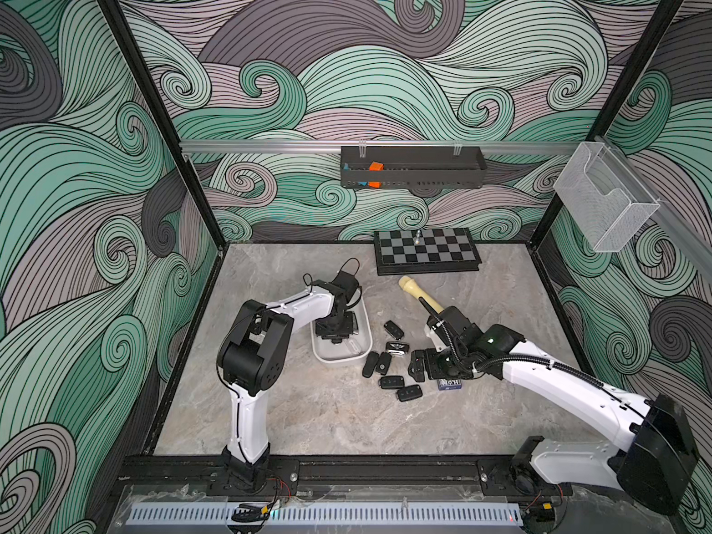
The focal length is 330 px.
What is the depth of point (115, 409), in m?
0.75
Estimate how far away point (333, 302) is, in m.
0.72
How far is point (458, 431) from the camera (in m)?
0.82
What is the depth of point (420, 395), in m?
0.86
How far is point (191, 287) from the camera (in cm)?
108.4
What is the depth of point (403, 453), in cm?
79.2
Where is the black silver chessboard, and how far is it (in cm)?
(418, 251), 115.7 cm
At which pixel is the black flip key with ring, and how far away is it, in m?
(389, 325), 0.999 m
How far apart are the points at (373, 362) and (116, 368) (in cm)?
61.2
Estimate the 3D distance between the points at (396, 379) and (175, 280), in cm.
70.6
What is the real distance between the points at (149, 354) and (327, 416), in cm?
49.4
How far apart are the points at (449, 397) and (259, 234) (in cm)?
87.3
